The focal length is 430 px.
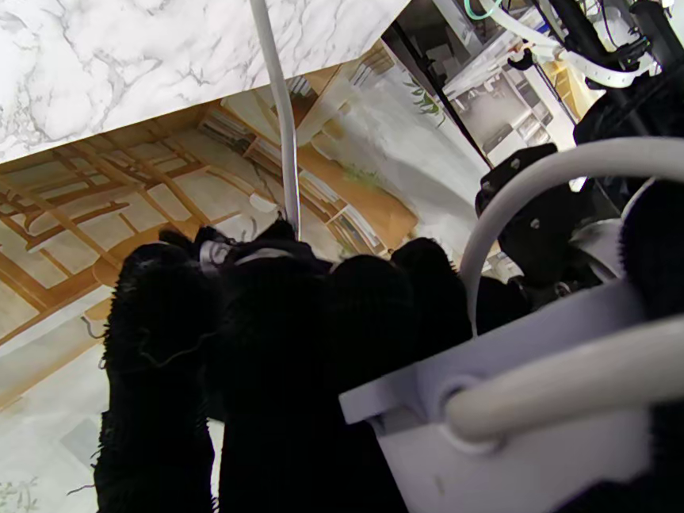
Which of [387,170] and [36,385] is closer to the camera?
[36,385]

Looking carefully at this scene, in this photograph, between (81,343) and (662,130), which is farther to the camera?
(662,130)

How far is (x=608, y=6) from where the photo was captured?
2.476ft

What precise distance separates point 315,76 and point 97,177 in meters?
0.664

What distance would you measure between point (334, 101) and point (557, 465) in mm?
1215

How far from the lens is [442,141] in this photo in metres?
1.242

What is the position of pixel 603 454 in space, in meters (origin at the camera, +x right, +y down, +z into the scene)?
(0.037, 0.028, 0.057)

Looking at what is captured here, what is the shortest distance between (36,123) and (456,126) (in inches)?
42.56

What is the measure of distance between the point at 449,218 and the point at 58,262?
2.800ft

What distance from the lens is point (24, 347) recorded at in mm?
536

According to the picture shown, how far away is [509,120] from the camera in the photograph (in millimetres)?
2829

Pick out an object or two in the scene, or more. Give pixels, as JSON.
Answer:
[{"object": "white casing", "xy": [513, 434]}, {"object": "cord", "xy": [674, 363]}]

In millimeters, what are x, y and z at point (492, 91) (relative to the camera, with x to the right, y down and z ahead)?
(1048, -1136, 2953)

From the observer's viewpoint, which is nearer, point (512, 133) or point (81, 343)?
point (81, 343)

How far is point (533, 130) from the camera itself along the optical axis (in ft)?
9.563

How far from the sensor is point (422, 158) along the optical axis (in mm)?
1216

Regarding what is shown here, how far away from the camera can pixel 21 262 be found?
587mm

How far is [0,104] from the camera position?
1.169 ft
